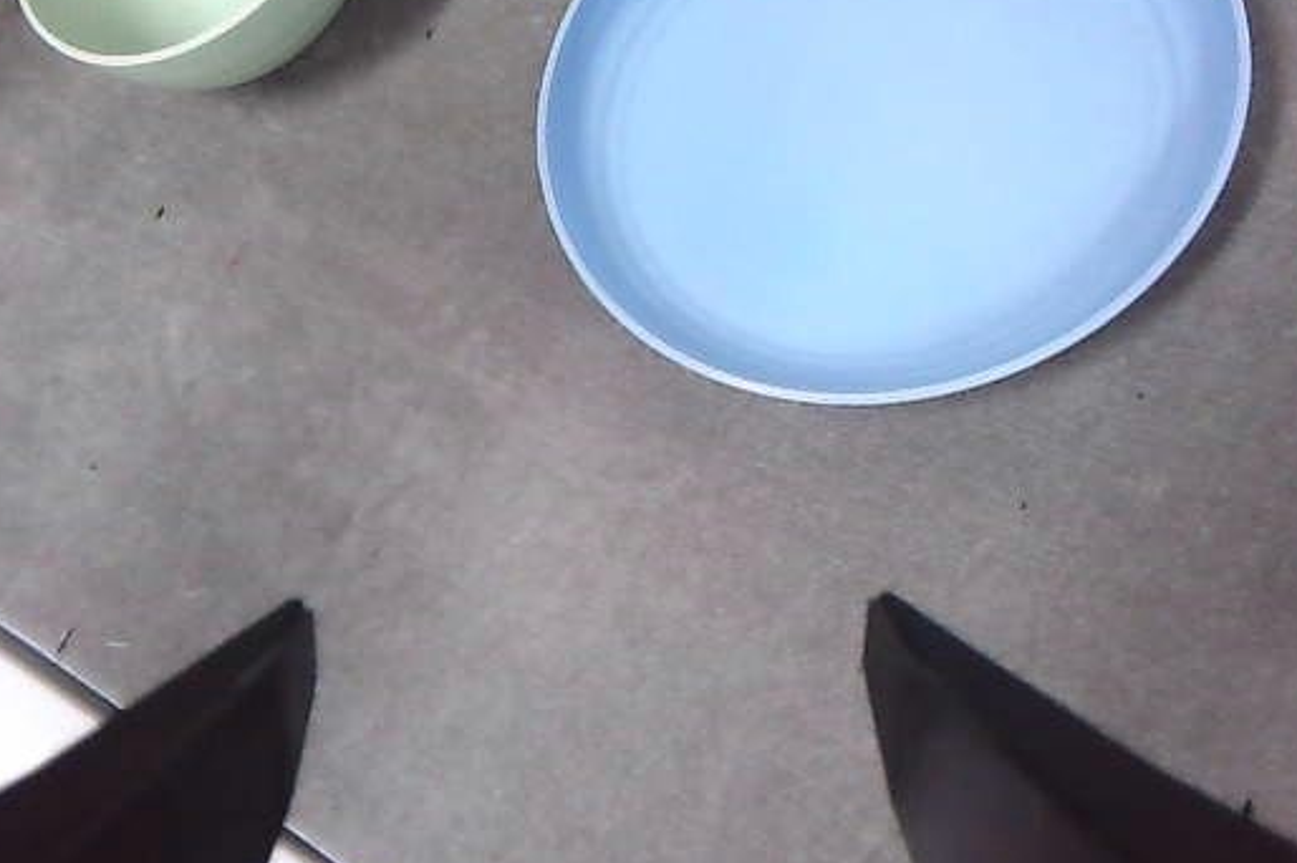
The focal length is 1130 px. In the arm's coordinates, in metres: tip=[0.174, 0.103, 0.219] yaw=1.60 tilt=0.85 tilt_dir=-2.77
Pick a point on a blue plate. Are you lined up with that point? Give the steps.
Blue plate: at (894, 107)
Going straight down, the gripper lands at: (852, 772)
Error right in the picture ≈ 0.030 m
Error up in the picture ≈ 0.194 m
Picture right, in the arm's axes = (cos(yaw), sin(yaw)) = (cos(1.60), sin(1.60)) = (-0.029, 1.000)
Picture up, in the arm's axes = (-sin(yaw), cos(yaw)) = (-1.000, -0.029)
Move = error right · picture right + error up · picture up = 0.030 · (-0.029, 1.000) + 0.194 · (-1.000, -0.029) = (-0.195, 0.024) m
Goal = tip + move = (0.174, 0.103) + (-0.195, 0.024) = (-0.021, 0.127) m
Length of the move = √((-0.195)² + 0.024²) = 0.196 m
Lined up (within 0.02 m)? 0.196 ≥ 0.02, so no
